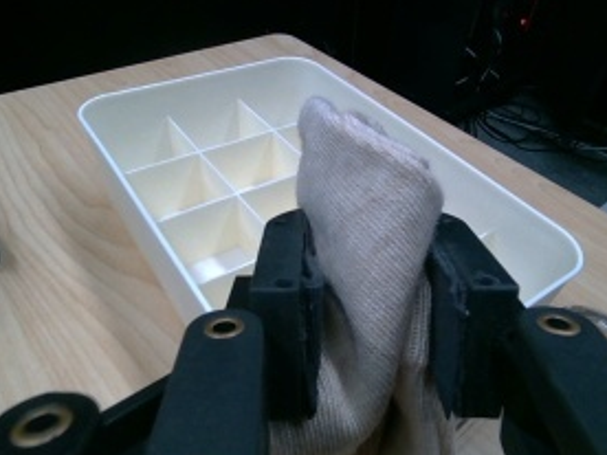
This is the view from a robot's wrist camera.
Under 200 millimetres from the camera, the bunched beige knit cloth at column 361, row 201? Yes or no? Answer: Yes
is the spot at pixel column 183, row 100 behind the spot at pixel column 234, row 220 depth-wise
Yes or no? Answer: Yes
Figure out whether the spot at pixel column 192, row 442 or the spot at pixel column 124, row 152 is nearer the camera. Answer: spot at pixel column 192, row 442
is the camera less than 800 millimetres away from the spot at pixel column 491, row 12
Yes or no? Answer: No
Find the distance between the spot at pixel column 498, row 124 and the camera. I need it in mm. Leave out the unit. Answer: 1855
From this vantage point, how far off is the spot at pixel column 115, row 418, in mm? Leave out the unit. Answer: 63
